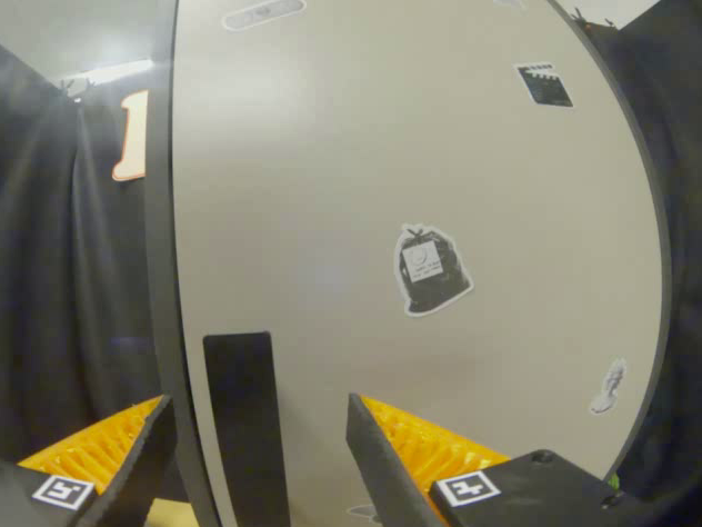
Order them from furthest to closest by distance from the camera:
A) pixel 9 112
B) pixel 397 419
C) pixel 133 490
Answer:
pixel 9 112 → pixel 397 419 → pixel 133 490

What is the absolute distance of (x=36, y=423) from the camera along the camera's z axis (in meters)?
0.461

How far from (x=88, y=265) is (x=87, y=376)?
0.313 meters

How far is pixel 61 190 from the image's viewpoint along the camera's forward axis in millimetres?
656

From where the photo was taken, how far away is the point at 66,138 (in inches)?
26.21

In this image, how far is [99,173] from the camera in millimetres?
696

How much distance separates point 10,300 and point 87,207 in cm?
32.7

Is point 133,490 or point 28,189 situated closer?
point 133,490

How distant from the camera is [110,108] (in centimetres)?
71.5

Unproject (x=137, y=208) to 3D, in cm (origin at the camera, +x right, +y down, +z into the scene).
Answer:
(-46.6, -14.0, 69.5)

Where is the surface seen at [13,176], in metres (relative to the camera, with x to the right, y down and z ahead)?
(-0.689, -0.212, 0.495)

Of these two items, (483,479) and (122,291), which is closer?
(483,479)

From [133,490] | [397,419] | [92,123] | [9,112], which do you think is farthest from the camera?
[92,123]

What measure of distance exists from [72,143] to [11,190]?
27.6cm

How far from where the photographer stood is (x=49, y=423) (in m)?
0.500

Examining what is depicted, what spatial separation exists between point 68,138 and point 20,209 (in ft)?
0.957

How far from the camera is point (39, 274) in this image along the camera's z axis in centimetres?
56.9

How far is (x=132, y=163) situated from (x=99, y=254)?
25.3 cm

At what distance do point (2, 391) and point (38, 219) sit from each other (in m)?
0.445

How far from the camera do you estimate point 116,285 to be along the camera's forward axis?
680mm

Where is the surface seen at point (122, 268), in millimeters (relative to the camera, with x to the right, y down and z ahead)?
(-494, 16, 684)

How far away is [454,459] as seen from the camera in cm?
9.4

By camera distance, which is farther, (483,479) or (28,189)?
(28,189)
